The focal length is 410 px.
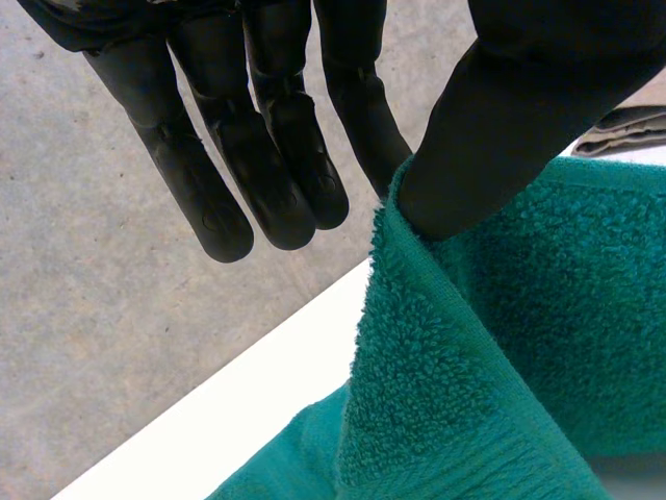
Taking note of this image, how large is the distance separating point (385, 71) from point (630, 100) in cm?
38.4

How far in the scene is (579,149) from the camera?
0.610 meters

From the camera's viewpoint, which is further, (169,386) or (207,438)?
(169,386)

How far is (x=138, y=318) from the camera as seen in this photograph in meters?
0.585

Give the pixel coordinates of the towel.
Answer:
(520, 314)

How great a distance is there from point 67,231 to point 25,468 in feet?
1.039

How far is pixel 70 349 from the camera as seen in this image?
0.550 meters

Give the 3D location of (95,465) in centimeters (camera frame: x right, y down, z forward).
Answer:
(-33.6, 29.8, 56.9)

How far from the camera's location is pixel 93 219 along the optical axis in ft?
1.813

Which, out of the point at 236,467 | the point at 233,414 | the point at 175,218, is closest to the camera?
the point at 236,467

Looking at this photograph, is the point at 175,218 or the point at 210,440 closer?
the point at 210,440

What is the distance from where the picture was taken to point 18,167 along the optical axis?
51.3 centimetres

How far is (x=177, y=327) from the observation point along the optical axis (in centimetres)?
60.9

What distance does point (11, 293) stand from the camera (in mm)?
518

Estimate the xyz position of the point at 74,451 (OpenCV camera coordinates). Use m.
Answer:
(-0.358, 0.273, 0.558)

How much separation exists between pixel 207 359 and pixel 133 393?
0.362 ft

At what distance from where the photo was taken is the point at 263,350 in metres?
0.619

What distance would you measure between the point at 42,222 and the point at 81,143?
4.57 inches
